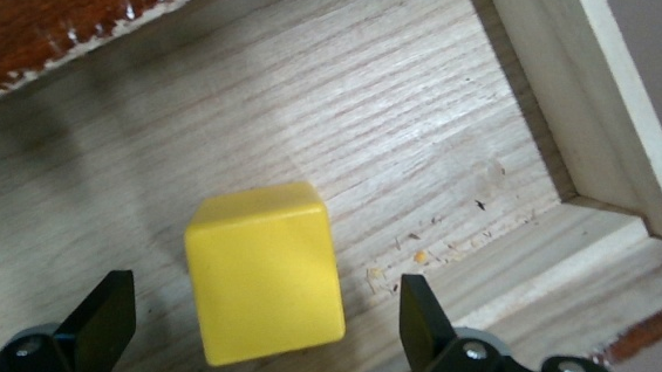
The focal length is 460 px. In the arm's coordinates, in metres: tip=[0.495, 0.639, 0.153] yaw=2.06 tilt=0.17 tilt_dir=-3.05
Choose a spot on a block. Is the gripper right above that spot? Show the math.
Block: at (260, 257)
Going straight down, the gripper lands at: (271, 284)
Gap right in the picture ≈ -0.003 m
Gap up in the picture ≈ 0.013 m
Picture right, in the arm's axes = (cos(yaw), sin(yaw)) = (cos(2.06), sin(2.06)) = (-0.470, 0.883)
Picture up, in the arm's axes = (-sin(yaw), cos(yaw)) = (-0.883, -0.470)
Move = gap right × picture right + gap up × picture up = -0.003 × (-0.470, 0.883) + 0.013 × (-0.883, -0.470) = (-0.010, -0.009) m
New position = tip + move = (0.495, 0.639) + (-0.010, -0.009) = (0.485, 0.630) m
Length of the move = √((-0.010)² + (-0.009)²) = 0.013 m
Lined up (within 0.02 m)? 0.013 < 0.02, so yes
